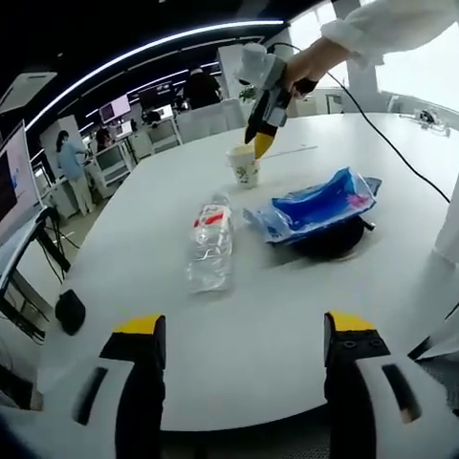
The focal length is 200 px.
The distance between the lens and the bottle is 24cm.
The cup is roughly 6cm across.
